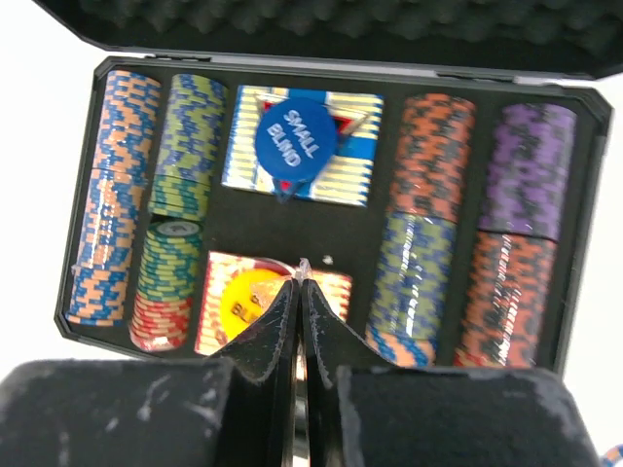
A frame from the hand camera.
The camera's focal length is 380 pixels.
i need the depth for point (358, 209)
=> It's 22.7 cm away.
Depth reading at point (250, 221)?
=> It's about 24.3 cm away.
What's the range from the camera to point (267, 153)?
=> I'd say 22.0 cm.
am i right that point (40, 280) is further from camera than point (173, 281)
=> yes
how far away is point (252, 45) from the camera in this shot
=> I'd say 23.8 cm.
How far does point (353, 253) lie from the point of view of this shot?
=> Its depth is about 22.7 cm.
